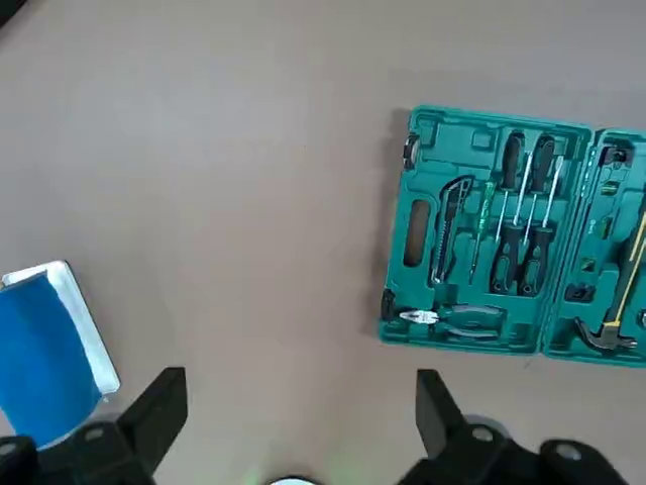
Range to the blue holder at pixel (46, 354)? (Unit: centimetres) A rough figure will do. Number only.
57
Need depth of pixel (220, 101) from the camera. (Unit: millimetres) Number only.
562
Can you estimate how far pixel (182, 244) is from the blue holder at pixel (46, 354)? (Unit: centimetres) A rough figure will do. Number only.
25
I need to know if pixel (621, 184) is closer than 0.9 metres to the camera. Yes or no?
yes
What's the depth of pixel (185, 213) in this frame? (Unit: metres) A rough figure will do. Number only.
0.60
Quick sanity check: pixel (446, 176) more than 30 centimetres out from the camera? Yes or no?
yes
